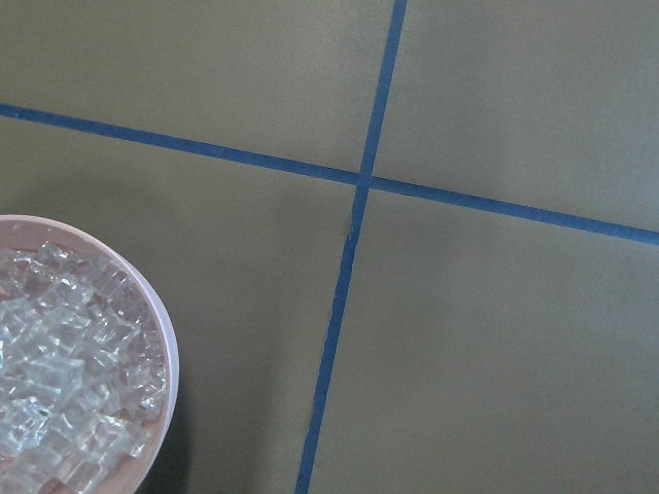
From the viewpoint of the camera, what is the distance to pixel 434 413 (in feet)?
1.22

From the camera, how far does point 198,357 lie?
1.228ft

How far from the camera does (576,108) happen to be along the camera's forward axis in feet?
1.26

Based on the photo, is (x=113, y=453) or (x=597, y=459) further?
(x=597, y=459)

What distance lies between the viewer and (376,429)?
370 mm

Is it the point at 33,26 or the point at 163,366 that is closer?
the point at 163,366

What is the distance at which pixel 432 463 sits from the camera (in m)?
0.37

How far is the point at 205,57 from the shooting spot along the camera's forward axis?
39.1cm

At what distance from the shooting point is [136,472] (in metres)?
0.31

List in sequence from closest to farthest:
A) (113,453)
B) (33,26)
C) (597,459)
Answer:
(113,453) → (597,459) → (33,26)

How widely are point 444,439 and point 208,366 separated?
19.2cm

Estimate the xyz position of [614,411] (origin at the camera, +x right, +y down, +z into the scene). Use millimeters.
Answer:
(220, 129, 369)

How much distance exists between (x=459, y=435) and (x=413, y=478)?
4.8 centimetres

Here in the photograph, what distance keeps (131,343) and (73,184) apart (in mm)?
149

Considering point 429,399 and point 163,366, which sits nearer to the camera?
point 163,366

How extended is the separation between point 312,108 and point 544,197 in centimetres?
19.9

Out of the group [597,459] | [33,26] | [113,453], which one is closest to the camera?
[113,453]

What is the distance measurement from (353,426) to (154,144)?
27.5 centimetres

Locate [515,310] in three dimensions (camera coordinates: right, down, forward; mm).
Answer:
(145, 51, 375)

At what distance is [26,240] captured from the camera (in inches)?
12.67

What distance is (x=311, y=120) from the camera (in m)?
0.39

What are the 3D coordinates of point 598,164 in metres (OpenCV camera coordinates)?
(0.215, -0.065, 0.382)

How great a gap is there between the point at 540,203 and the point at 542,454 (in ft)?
0.64
